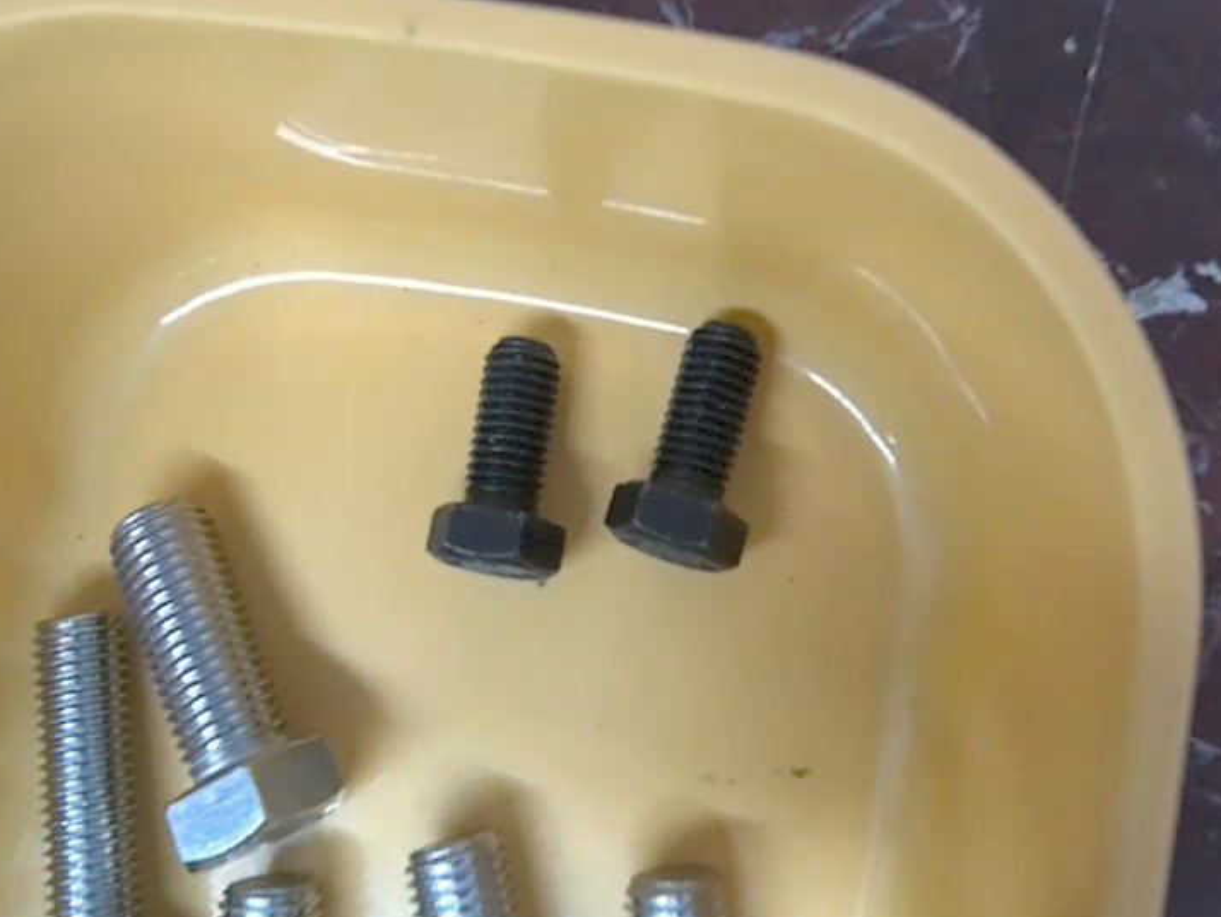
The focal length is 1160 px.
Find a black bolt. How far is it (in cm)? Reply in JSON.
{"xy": [491, 531], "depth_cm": 16.3}
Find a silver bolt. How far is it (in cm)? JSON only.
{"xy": [264, 780], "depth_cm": 16.1}
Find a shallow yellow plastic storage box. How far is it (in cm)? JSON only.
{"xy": [149, 231], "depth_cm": 17.2}
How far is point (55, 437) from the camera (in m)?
0.181
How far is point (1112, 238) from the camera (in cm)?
17.4
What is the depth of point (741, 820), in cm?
17.4
